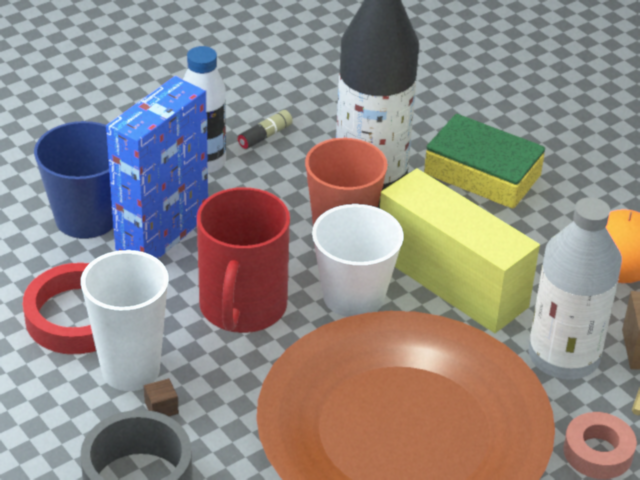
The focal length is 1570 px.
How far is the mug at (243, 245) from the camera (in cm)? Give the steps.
True size ≈ 13.6 cm
Edge pixels: (243, 187), (243, 332)
Size in the image = 332 - 187 = 145 px
Distance = focal length × true size / size in the image = 1570 × 13.6 / 145 = 147.3 cm
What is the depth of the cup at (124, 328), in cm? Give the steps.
True size ≈ 12.8 cm
Edge pixels: (124, 251), (124, 390)
Size in the image = 390 - 251 = 139 px
Distance = focal length × true size / size in the image = 1570 × 12.8 / 139 = 144.6 cm
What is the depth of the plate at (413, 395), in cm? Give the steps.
True size ≈ 25.6 cm
Edge pixels: (259, 395), (546, 395)
Size in the image = 546 - 259 = 287 px
Distance = focal length × true size / size in the image = 1570 × 25.6 / 287 = 140.0 cm
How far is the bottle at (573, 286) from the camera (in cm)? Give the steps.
True size ≈ 6.7 cm
Edge pixels: (540, 280), (614, 295)
Size in the image = √((614 - 540)² + (295 - 280)²) = 76 px
Distance = focal length × true size / size in the image = 1570 × 6.7 / 76 = 138.4 cm
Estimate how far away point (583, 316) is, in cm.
139.7
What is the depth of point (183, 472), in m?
1.292
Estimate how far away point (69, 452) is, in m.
1.366
